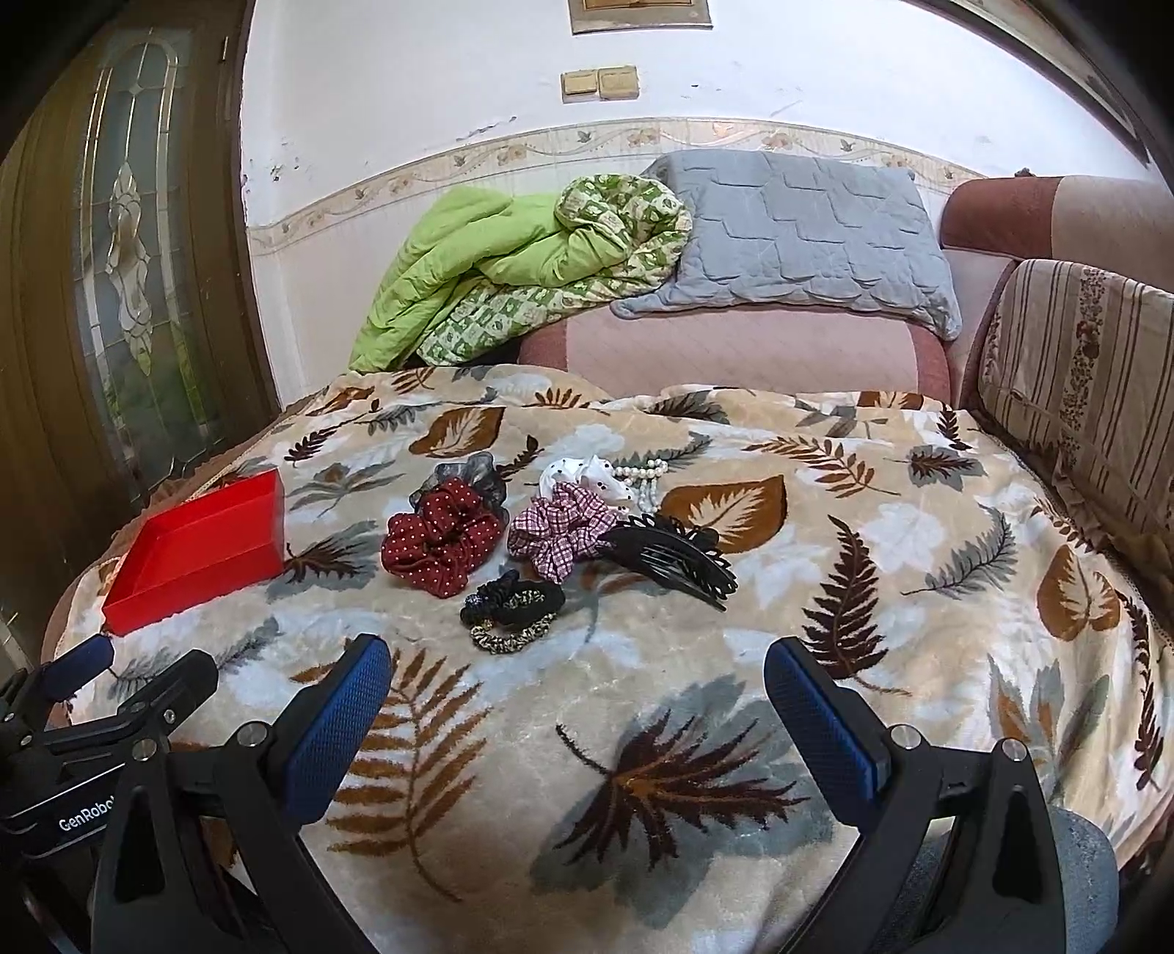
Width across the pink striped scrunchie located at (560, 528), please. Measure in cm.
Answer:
6.8 centimeters
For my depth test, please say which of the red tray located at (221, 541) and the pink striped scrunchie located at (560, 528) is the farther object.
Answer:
the red tray
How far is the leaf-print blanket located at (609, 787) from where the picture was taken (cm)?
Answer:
19.3 centimeters
